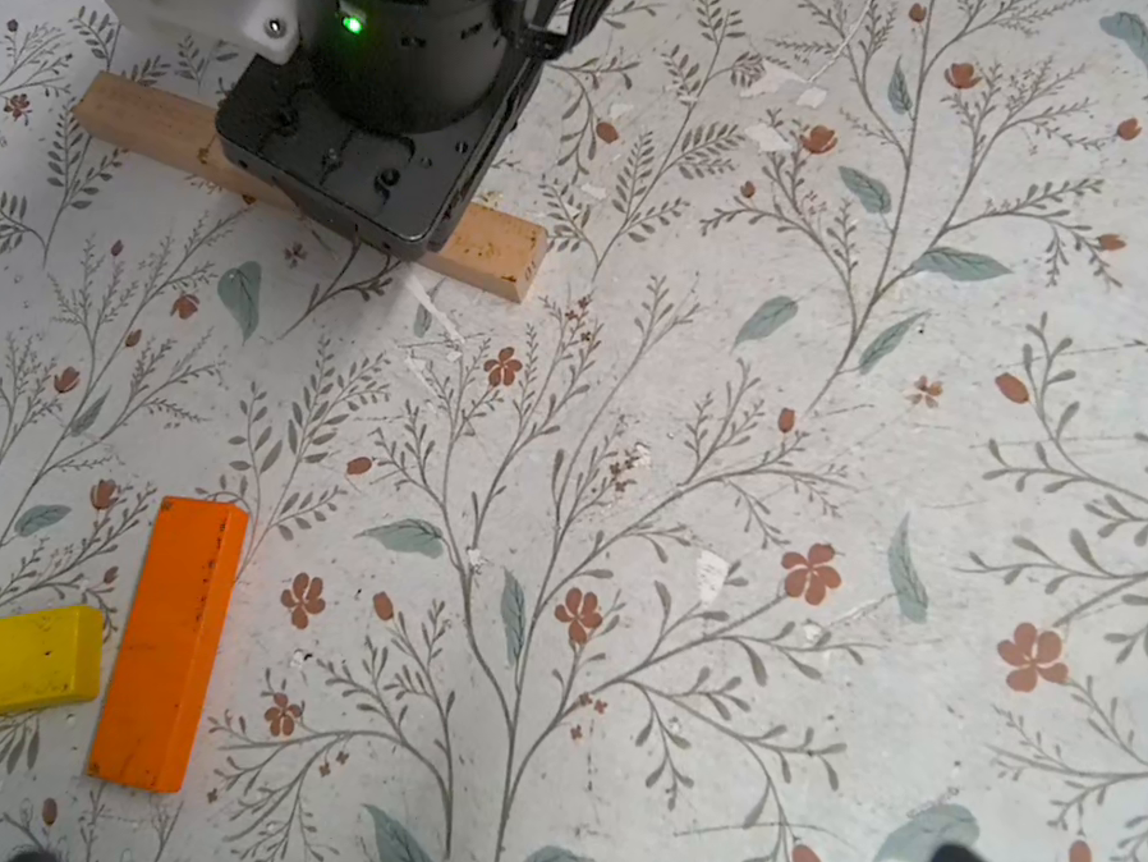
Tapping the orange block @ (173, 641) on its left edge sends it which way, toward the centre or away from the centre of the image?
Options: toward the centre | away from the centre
toward the centre
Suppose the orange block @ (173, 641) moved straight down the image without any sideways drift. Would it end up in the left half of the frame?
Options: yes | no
yes
